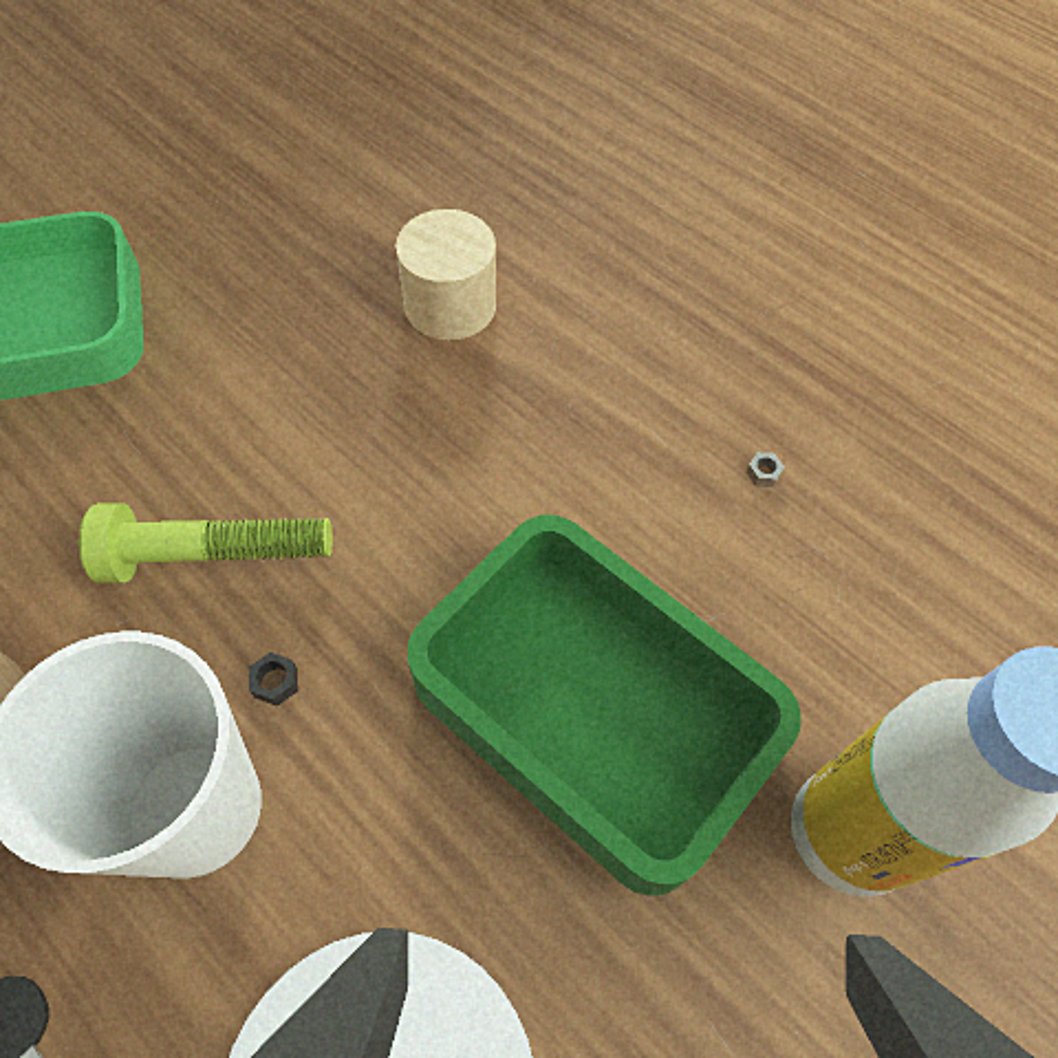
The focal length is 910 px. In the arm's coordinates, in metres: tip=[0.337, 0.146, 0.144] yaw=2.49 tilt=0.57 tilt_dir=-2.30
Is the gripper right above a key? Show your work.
Key: pixel (5, 1021)
Going straight down, the gripper lands at: (561, 996)
Offset right in the image ≈ -0.173 m
Offset up in the image ≈ -0.011 m
Image right, in the arm's axes = (cos(yaw), sin(yaw)) = (cos(2.49), sin(2.49)) = (-0.795, 0.606)
Image up, in the arm's axes = (-sin(yaw), cos(yaw)) = (-0.606, -0.795)
Move = offset right × image right + offset up × image up = -0.173 × (-0.795, 0.606) + (-0.011) × (-0.606, -0.795) = (0.144, -0.096) m
New position = tip + move = (0.337, 0.146) + (0.144, -0.096) = (0.481, 0.050) m
Distance to move = √(0.144² + (-0.096)²) = 0.173 m
Lined up (within 0.02 m)? 0.173 ≥ 0.02, so no
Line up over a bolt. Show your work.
Bolt: pixel (190, 541)
Going straight down, the gripper lands at: (561, 996)
Offset right in the image ≈ -0.141 m
Offset up in the image ≈ 0.149 m
Image right, in the arm's axes = (cos(yaw), sin(yaw)) = (cos(2.49), sin(2.49)) = (-0.795, 0.606)
Image up, in the arm's axes = (-sin(yaw), cos(yaw)) = (-0.606, -0.795)
Move = offset right × image right + offset up × image up = -0.141 × (-0.795, 0.606) + 0.149 × (-0.606, -0.795) = (0.022, -0.204) m
New position = tip + move = (0.337, 0.146) + (0.022, -0.204) = (0.359, -0.058) m
Distance to move = √(0.022² + (-0.204)²) = 0.205 m
Lined up before the move (within 0.02 m)? 0.205 ≥ 0.02, so no
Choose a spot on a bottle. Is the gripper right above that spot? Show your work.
Bottle: pixel (959, 772)
Going straight down, the gripper lands at: (561, 996)
Offset right in the image ≈ 0.089 m
Offset up in the image ≈ 0.047 m
Image right, in the arm's axes = (cos(yaw), sin(yaw)) = (cos(2.49), sin(2.49)) = (-0.795, 0.606)
Image up, in the arm's axes = (-sin(yaw), cos(yaw)) = (-0.606, -0.795)
Move = offset right × image right + offset up × image up = 0.089 × (-0.795, 0.606) + 0.047 × (-0.606, -0.795) = (-0.099, 0.017) m
New position = tip + move = (0.337, 0.146) + (-0.099, 0.017) = (0.238, 0.163) m
Distance to move = √((-0.099)² + 0.017²) = 0.100 m
Lined up (within 0.02 m)? 0.100 ≥ 0.02, so no
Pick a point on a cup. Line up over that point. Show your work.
Cup: pixel (120, 763)
Going straight down, the gripper lands at: (561, 996)
Offset right in the image ≈ -0.148 m
Offset up in the image ≈ 0.066 m
Image right, in the arm's axes = (cos(yaw), sin(yaw)) = (cos(2.49), sin(2.49)) = (-0.795, 0.606)
Image up, in the arm's axes = (-sin(yaw), cos(yaw)) = (-0.606, -0.795)
Move = offset right × image right + offset up × image up = -0.148 × (-0.795, 0.606) + 0.066 × (-0.606, -0.795) = (0.078, -0.142) m
New position = tip + move = (0.337, 0.146) + (0.078, -0.142) = (0.415, 0.004) m
Distance to move = √(0.078² + (-0.142)²) = 0.162 m
Lined up before the move (within 0.02 m)? 0.162 ≥ 0.02, so no
